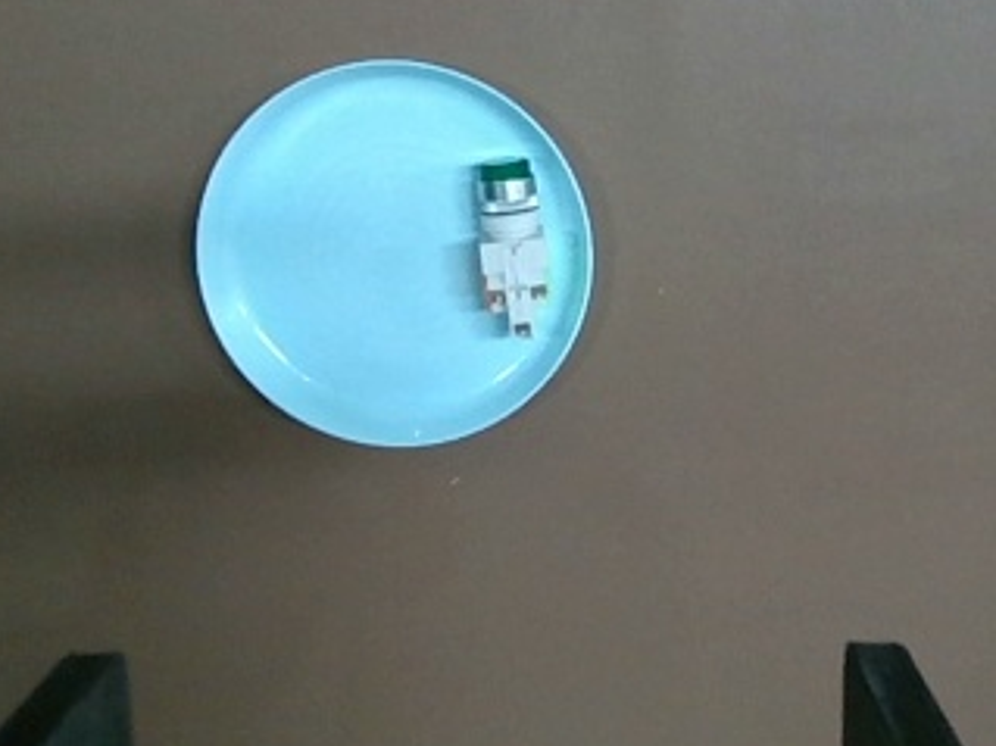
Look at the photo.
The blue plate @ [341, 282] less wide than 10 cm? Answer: no
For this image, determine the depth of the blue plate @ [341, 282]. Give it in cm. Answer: Along the camera's viewing axis, the blue plate @ [341, 282] is 58.3 cm out.
